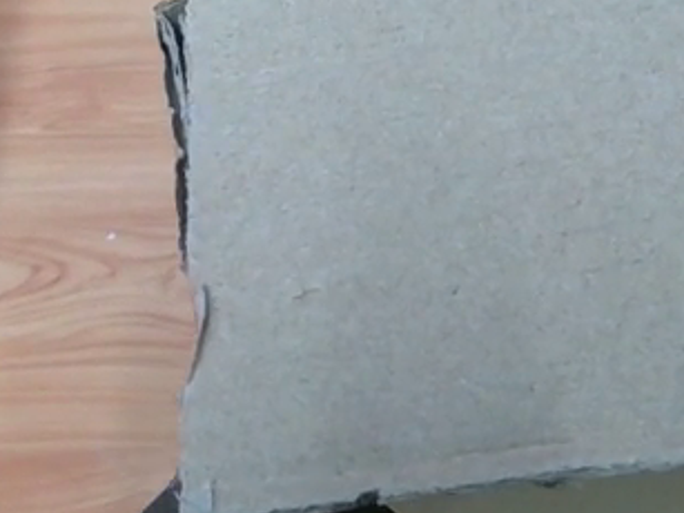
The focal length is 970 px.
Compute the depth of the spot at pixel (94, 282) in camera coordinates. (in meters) 0.328 m
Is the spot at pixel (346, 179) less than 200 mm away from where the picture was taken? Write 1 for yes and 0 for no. 1
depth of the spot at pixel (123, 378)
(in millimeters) 309 mm
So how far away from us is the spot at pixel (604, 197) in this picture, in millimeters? 81 mm
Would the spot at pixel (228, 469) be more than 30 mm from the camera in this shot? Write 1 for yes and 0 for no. 1
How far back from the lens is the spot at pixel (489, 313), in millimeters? 78 mm
